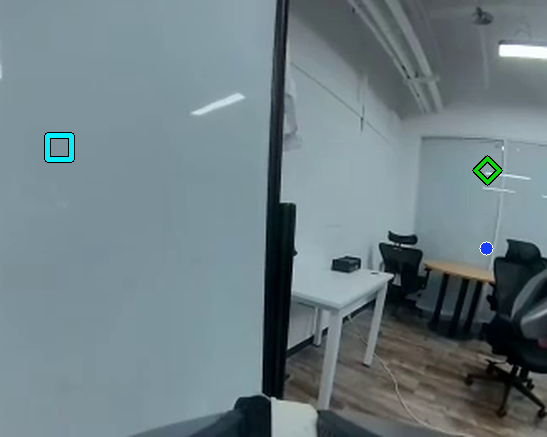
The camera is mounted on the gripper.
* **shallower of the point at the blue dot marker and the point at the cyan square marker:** The point at the cyan square marker
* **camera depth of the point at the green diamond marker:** 110.9 inches
